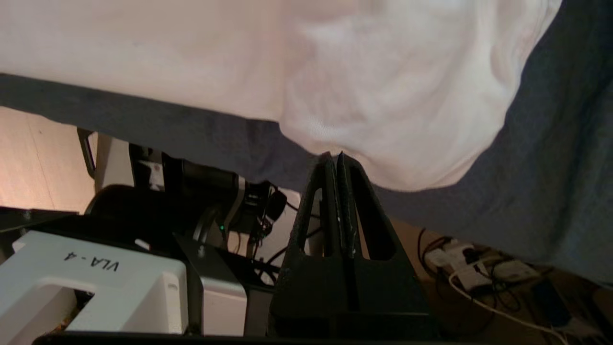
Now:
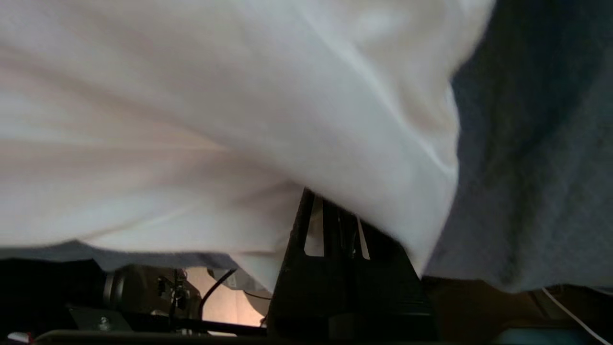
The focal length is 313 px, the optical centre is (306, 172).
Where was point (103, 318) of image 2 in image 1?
[201, 246]
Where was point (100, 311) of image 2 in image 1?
[198, 242]
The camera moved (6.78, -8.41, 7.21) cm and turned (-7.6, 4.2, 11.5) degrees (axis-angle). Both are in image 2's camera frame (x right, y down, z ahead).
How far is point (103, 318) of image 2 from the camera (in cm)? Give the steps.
Match in image 1: (201, 246)
Lens distortion: small
Without the rotation = (201, 246) rotated by (7.6, -4.2, -11.5) degrees = (191, 226)
Parallax in y = 226 - 318 = -92 px
Pixels from centre = 226 - 172 = 54 px
Depth = (focal length * move down - pixels from centre * move ahead) / parallax = (313 * (-8.41) - 54 * 7.21) / (-92) = (-2632.33 - 389.34) / (-92) = -3021.67 / (-92) = 32.8 cm
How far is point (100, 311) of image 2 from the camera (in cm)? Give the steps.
Match in image 1: (198, 242)
Lens distortion: small
Without the rotation = (198, 242) rotated by (7.6, -4.2, -11.5) degrees = (187, 223)
Parallax in y = 223 - 311 = -88 px
Pixels from centre = 223 - 172 = 51 px
Depth = (focal length * move down - pixels from centre * move ahead) / parallax = (313 * (-8.41) - 51 * 7.21) / (-88) = (-2632.33 - 367.71) / (-88) = -3000.04 / (-88) = 34.1 cm
